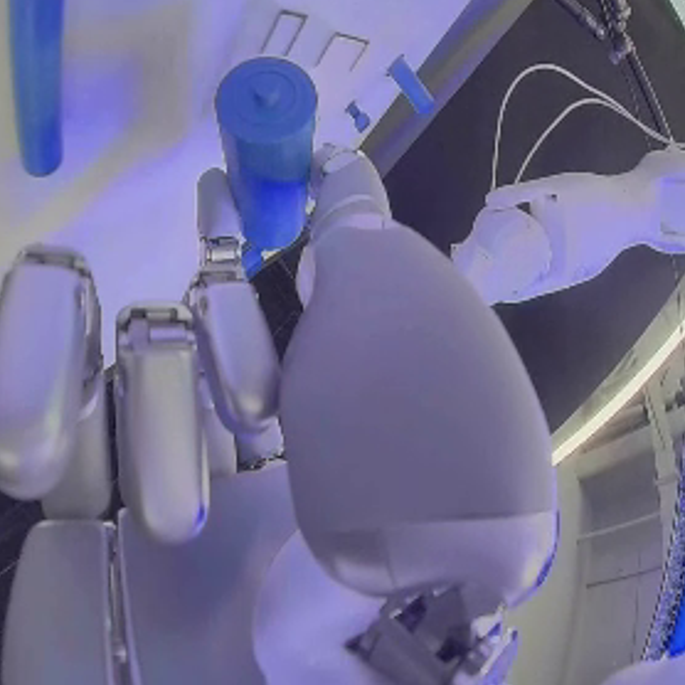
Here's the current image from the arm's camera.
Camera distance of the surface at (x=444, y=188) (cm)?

75.2 centimeters

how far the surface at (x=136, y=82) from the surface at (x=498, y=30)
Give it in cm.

64.2 centimeters

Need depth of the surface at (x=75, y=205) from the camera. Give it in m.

0.104 meters

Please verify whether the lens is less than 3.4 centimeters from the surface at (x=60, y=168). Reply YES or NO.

NO

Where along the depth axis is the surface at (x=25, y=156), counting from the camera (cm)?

5.8 centimeters

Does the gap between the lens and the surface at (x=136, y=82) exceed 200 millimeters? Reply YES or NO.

NO

